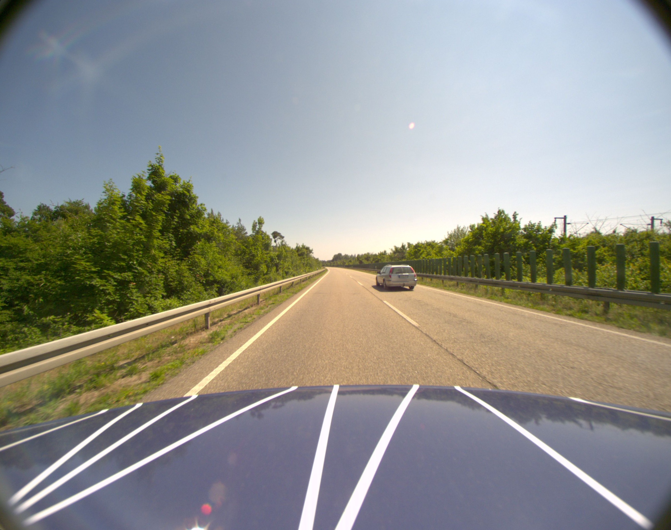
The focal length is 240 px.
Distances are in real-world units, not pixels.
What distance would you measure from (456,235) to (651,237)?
22545 mm

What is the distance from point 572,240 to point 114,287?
25164 millimetres

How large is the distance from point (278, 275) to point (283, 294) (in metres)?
15.4

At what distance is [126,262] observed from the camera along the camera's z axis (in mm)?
7615

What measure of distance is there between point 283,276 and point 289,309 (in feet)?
69.8

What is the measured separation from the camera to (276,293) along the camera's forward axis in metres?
14.2

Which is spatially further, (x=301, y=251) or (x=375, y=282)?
(x=301, y=251)

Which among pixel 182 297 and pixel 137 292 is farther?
pixel 182 297

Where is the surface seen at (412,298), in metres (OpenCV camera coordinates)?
(3.59, 1.45, 11.14)

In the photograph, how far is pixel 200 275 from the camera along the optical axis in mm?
11508

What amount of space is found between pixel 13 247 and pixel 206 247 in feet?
45.4

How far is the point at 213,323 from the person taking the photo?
736 cm

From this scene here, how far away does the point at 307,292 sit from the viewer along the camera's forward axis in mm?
15006

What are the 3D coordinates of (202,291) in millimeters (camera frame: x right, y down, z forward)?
(-6529, 1157, 11450)

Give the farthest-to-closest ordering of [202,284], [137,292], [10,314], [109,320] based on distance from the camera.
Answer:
[10,314]
[202,284]
[137,292]
[109,320]

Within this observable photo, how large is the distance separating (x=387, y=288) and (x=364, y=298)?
2815mm

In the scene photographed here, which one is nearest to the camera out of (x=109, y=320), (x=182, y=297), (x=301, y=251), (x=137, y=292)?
(x=109, y=320)

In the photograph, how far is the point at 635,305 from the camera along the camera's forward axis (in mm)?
5588

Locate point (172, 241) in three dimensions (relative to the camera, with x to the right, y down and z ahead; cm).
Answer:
(-845, -134, 1209)

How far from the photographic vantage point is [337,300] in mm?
10963

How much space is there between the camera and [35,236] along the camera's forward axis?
19957 mm

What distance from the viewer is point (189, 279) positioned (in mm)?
11863

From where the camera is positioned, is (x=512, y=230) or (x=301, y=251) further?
(x=301, y=251)
